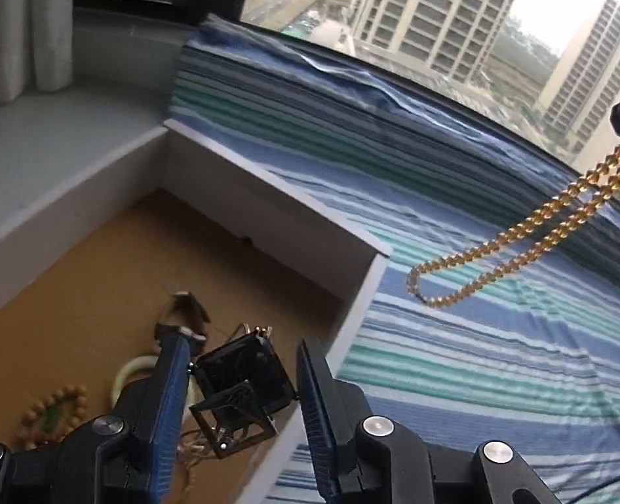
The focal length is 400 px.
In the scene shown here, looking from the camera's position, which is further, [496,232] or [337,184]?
[496,232]

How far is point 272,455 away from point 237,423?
173 millimetres

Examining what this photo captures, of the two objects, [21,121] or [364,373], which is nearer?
[364,373]

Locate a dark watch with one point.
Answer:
(188,314)

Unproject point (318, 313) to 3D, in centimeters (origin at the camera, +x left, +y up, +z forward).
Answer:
(-1.1, -7.3, 48.0)

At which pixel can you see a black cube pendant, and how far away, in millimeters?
(244, 379), 123 millimeters

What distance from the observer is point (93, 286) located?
0.39 m

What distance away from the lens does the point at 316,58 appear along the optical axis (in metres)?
0.69

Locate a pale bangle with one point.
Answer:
[132,376]

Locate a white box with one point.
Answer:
(283,219)

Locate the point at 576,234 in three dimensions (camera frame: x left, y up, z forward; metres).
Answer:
(-0.634, 0.037, 0.802)

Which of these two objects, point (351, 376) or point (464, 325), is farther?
point (464, 325)

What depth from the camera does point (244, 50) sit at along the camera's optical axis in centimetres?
64.3

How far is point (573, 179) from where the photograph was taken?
0.82m

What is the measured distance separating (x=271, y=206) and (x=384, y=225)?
242 millimetres

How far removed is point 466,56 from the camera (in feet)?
2.51

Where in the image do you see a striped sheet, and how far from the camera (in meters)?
(493, 376), 0.519 meters

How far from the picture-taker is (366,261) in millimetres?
452

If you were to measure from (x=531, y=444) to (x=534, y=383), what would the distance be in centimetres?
10.5

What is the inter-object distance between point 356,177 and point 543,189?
1.388 ft

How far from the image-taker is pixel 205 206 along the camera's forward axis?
1.664 ft

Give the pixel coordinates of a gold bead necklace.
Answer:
(525, 232)

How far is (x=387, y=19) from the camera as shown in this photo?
2.362ft
